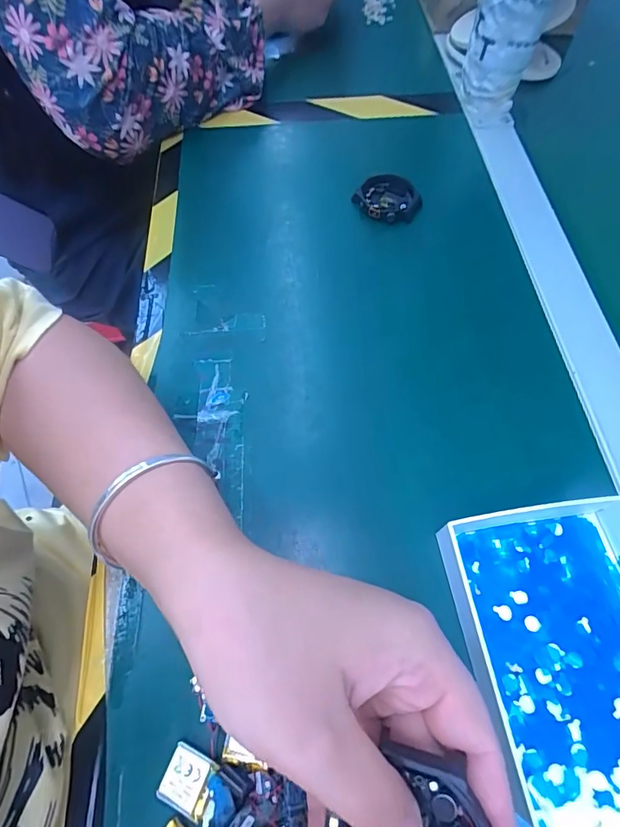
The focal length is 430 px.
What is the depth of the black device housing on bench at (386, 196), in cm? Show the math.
Endpoints: (351, 199), (422, 199)
True size ≈ 6.1 cm
Apparent size = 422 − 351 = 71 px
Depth = focal length × true size / apparent size = 430 × 6.1 / 71 = 36.9 cm
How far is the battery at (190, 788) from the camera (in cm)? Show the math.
Endpoints: (201, 753), (175, 811)
True size ≈ 2.9 cm
Apparent size = √((201 − 175)² + (811 − 753)²) = 64 px
Depth = focal length × true size / apparent size = 430 × 2.9 / 64 = 19.5 cm
